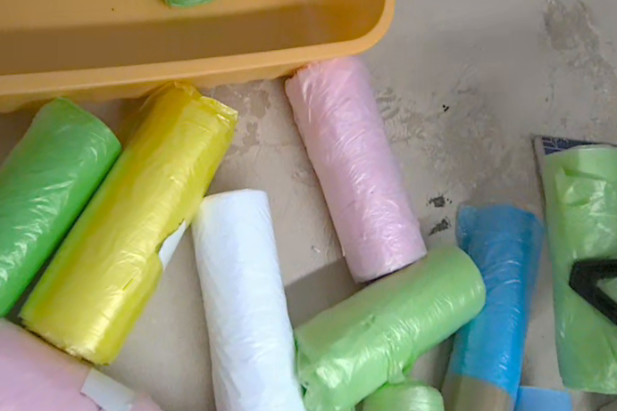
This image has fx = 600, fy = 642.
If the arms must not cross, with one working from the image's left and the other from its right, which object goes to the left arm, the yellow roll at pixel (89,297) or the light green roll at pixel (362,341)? the yellow roll
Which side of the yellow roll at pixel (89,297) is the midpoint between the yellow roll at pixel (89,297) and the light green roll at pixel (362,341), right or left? right
